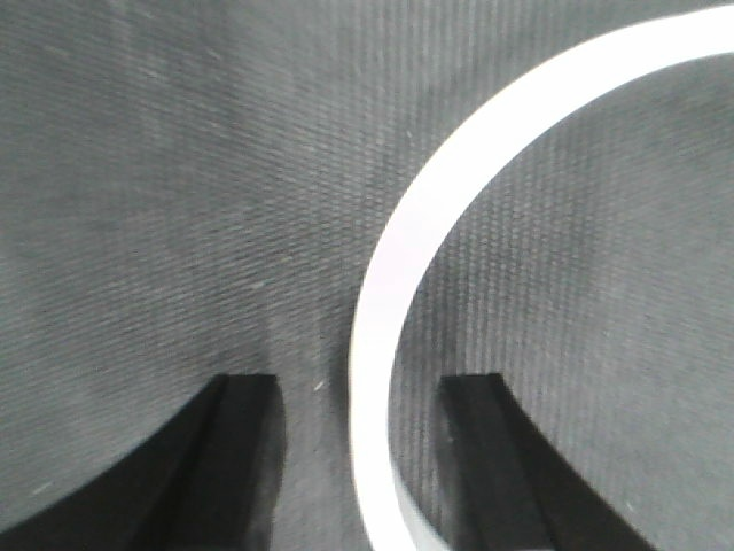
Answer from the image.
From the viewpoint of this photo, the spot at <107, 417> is 0.13 meters away.
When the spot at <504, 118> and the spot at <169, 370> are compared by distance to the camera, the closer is the spot at <504, 118>.
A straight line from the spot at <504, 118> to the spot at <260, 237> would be 0.05 meters long.
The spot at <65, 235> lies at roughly 0.12 meters from the camera.
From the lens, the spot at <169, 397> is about 0.13 meters away.
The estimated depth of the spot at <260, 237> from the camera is 0.12 meters.
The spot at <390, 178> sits 0.12 meters from the camera.
